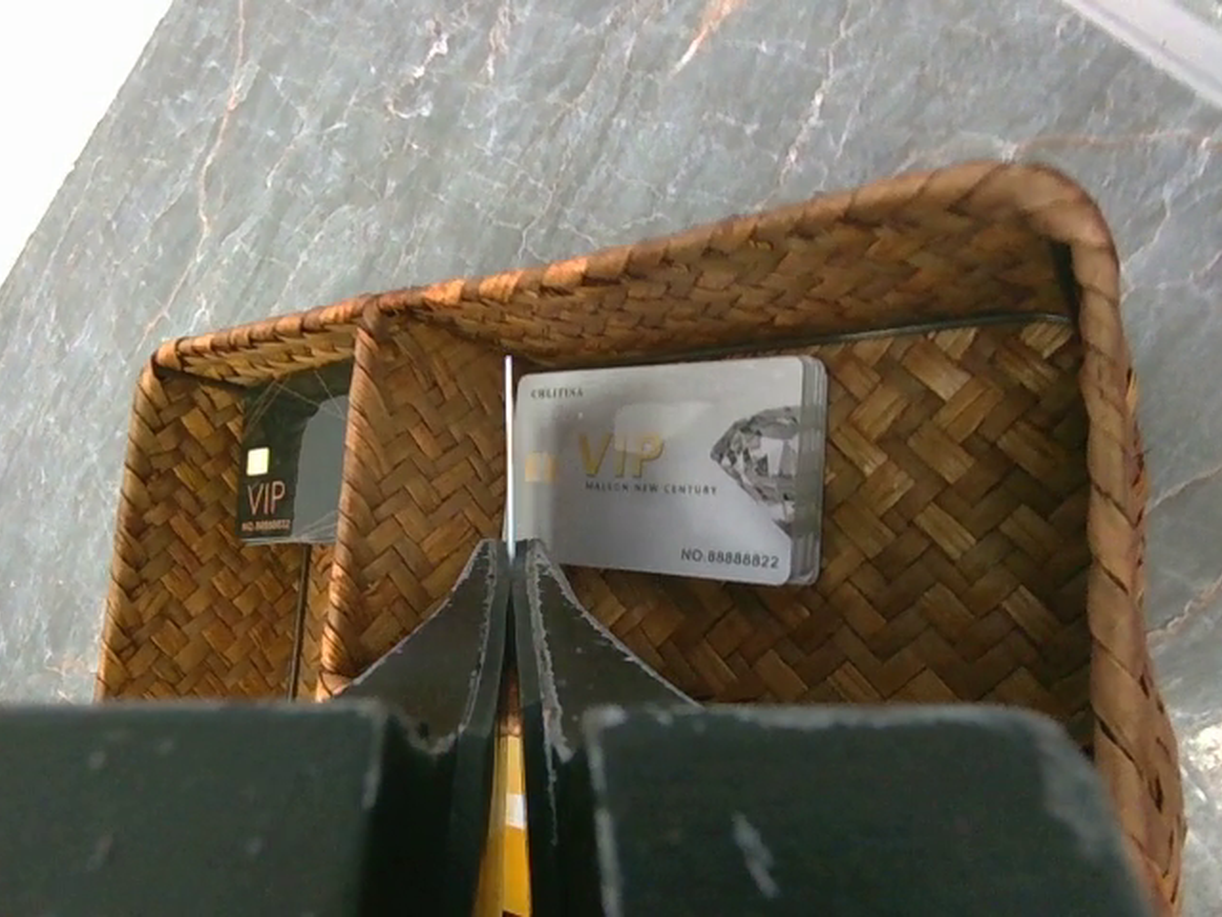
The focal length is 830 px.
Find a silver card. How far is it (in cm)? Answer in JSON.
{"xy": [673, 469], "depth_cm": 21.0}
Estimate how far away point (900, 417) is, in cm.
19.5
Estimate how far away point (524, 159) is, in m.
0.28
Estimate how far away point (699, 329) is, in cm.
20.4
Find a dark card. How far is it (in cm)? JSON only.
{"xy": [291, 480], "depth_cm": 26.1}
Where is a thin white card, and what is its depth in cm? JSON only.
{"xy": [508, 449], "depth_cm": 23.5}
